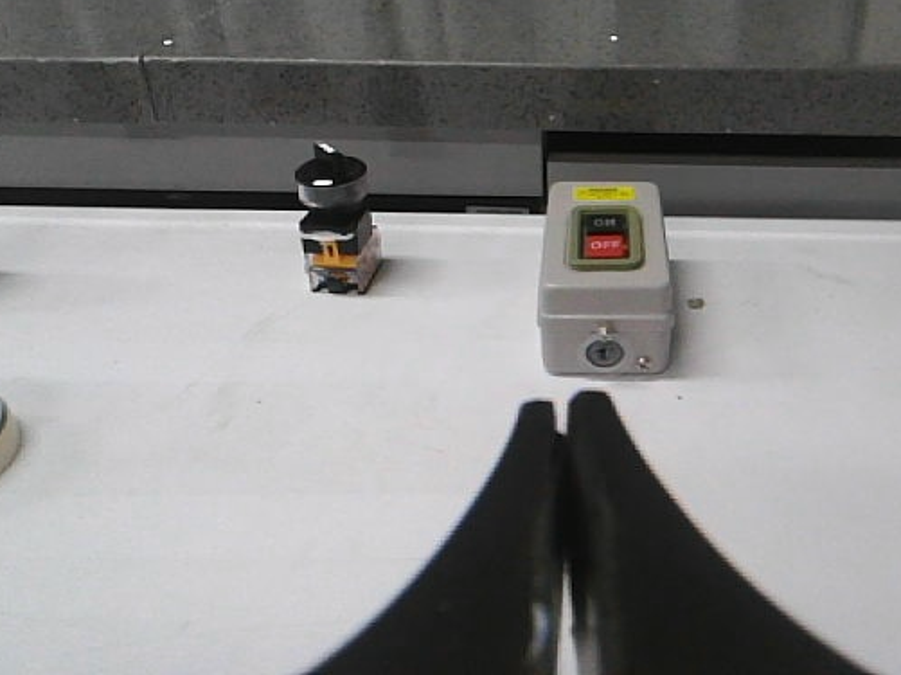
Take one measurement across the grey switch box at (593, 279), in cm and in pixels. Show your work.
Physical size ≈ 5.7 cm
Opposite edges: (540, 279), (673, 279)
Size in the image = 673 − 540 = 133 px
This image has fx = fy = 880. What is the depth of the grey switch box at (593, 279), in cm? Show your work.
Distance = focal length × physical size / size in the image = 880 × 5.7 / 133 = 37.7 cm
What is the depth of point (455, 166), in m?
0.528
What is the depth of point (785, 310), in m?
0.441
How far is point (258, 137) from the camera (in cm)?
52.7
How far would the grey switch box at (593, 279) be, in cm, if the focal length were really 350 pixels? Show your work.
Distance = focal length × physical size / size in the image = 350 × 5.7 / 133 = 15.0 cm
